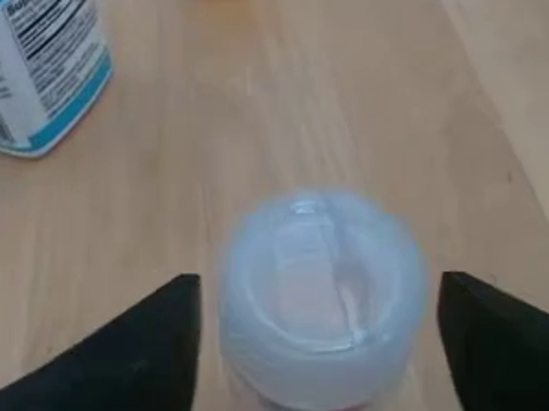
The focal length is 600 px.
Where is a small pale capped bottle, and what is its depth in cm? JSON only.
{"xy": [318, 325], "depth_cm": 9.0}
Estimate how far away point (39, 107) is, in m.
0.170
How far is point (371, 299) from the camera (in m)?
0.091
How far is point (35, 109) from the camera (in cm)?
16.9
